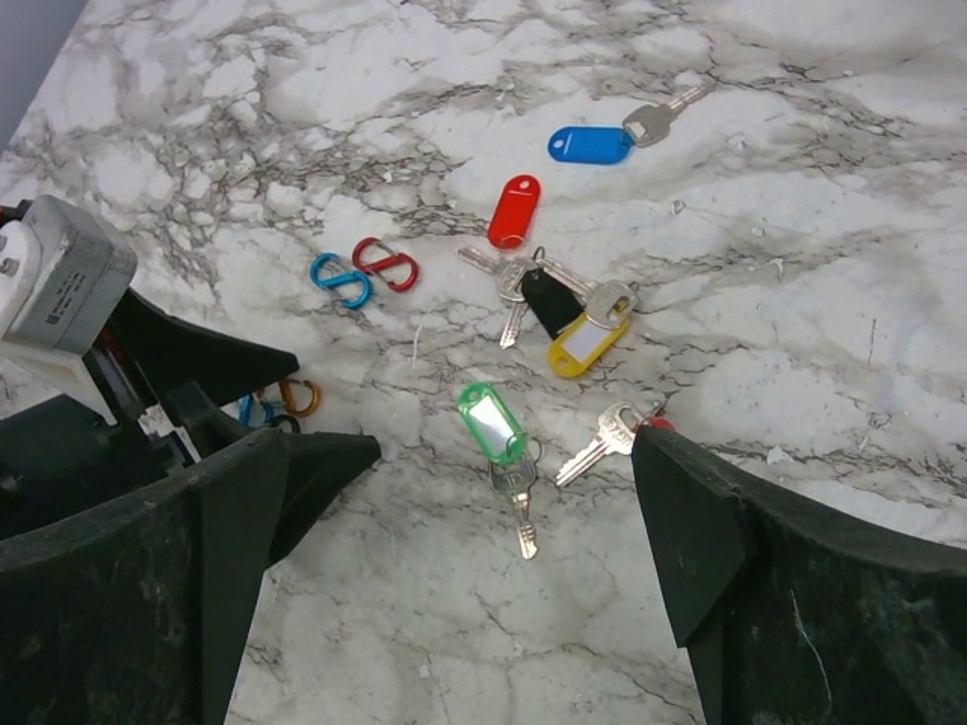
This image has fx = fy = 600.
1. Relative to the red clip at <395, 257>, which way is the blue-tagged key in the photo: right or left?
right
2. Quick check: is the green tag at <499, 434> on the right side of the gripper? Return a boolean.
true
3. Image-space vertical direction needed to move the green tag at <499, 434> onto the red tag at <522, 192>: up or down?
up
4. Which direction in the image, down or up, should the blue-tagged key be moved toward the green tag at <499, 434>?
down
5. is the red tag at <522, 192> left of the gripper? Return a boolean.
false
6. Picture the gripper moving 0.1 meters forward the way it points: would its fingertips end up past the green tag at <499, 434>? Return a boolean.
true
